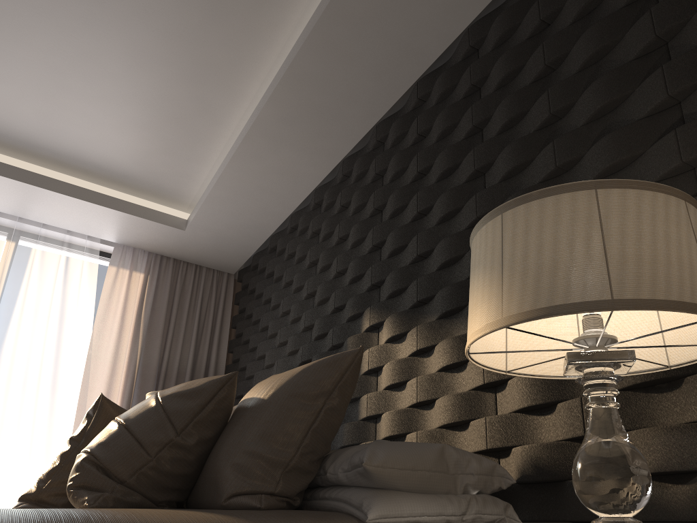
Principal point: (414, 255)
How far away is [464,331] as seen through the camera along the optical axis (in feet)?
6.92

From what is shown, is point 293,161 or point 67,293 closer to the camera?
point 293,161

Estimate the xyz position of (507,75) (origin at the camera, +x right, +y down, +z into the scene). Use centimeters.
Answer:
(34, -66, 220)

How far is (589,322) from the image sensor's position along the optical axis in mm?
1074

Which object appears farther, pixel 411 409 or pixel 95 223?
pixel 95 223

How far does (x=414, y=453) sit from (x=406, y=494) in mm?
118

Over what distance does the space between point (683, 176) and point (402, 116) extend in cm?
165

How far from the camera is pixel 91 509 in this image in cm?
134

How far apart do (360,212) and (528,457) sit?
1.79 metres

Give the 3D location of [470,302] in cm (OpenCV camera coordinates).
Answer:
(10, 8, 108)

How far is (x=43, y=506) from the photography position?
6.56 feet

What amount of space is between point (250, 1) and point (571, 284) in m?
2.29

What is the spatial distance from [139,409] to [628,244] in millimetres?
1552

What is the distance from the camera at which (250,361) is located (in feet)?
13.9

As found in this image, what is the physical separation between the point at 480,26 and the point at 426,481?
5.84 ft

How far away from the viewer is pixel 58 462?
6.70 ft

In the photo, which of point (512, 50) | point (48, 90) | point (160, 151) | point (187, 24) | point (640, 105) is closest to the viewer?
point (640, 105)

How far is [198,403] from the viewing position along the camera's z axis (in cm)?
179

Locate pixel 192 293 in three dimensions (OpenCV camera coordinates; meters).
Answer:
(-1.79, 0.31, 4.83)

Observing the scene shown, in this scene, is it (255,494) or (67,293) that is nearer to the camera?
(255,494)

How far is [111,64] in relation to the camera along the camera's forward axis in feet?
9.84

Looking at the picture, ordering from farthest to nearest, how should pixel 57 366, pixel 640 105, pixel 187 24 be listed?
pixel 57 366 > pixel 187 24 > pixel 640 105

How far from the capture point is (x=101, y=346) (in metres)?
4.22
